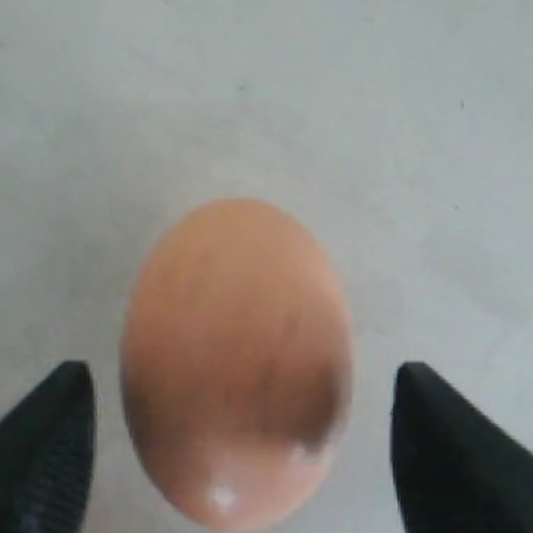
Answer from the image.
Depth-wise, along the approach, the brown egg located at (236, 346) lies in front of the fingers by 0.6 centimeters.
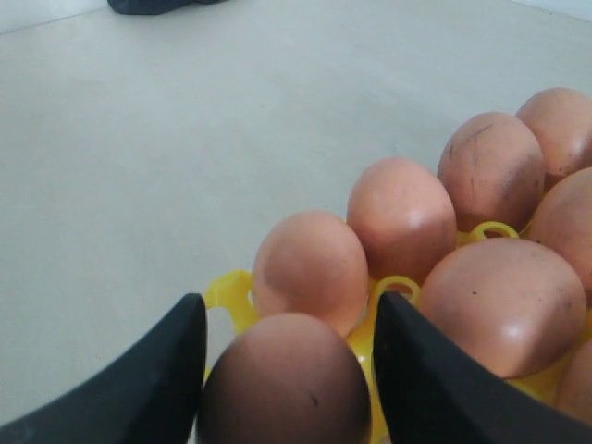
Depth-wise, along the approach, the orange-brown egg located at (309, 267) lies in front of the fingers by 3.5 centimeters.
